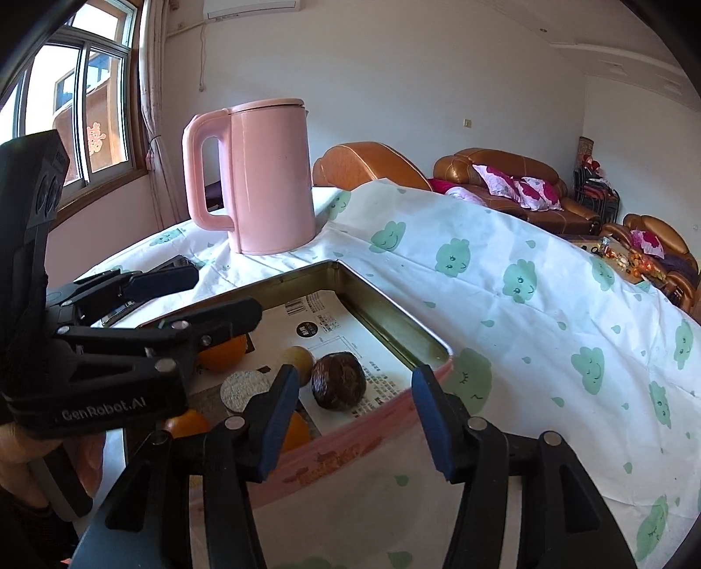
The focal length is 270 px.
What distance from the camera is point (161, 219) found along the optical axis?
159.2 centimetres

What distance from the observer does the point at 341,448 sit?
12.0 centimetres

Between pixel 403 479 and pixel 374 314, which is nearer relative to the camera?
pixel 403 479

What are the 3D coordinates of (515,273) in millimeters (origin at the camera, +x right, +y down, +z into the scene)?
(195, -34, 284)

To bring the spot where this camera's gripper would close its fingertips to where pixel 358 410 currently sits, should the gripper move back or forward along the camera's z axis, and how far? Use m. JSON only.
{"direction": "forward", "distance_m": 0.040}

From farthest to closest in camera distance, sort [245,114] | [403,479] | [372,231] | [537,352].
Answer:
[372,231] → [245,114] → [537,352] → [403,479]

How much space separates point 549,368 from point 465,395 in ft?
0.309

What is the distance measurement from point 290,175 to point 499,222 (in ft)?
0.942

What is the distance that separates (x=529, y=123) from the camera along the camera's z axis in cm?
223.4

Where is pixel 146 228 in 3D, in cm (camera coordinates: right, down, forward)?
(-150.4, -53.3, 146.9)

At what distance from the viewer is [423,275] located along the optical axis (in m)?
0.312

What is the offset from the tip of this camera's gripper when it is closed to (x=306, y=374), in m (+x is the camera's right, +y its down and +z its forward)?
(-0.035, 0.014, 0.052)

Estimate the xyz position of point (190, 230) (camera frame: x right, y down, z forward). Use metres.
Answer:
(-0.275, -0.119, 0.382)

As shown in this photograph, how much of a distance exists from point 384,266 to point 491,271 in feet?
0.446

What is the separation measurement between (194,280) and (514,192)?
2527 mm

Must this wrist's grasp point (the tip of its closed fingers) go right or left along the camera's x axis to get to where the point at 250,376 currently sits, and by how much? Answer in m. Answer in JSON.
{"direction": "left", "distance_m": 0.066}

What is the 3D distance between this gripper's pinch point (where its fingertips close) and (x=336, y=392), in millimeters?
36

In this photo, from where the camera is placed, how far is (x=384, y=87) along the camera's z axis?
1.815m

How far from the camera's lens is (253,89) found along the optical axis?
1.552m

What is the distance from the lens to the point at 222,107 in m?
1.557

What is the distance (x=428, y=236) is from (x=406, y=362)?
0.672 feet

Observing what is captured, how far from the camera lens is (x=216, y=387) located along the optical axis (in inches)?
7.10

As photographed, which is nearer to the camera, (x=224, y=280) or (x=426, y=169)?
(x=224, y=280)

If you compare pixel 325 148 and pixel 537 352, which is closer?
pixel 537 352

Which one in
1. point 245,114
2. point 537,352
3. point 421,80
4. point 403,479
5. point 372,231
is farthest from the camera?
point 421,80

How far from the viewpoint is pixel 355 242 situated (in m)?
0.366

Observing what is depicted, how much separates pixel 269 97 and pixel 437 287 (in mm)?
2269
